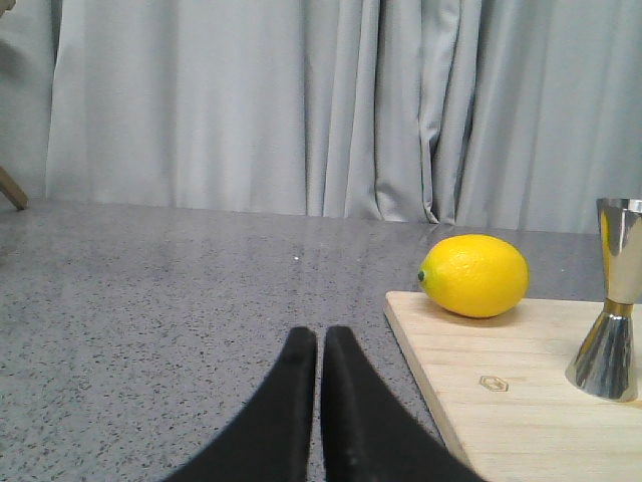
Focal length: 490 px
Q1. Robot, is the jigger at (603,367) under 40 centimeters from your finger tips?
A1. Yes.

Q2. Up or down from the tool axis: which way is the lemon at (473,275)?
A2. Down.

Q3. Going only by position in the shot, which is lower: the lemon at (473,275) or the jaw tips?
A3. The jaw tips.

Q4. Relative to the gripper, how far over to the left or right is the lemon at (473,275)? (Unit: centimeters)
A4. Right by 11.6 centimeters.

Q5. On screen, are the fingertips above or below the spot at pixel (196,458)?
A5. Above.

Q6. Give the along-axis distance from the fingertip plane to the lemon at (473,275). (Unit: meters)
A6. 0.230 meters.

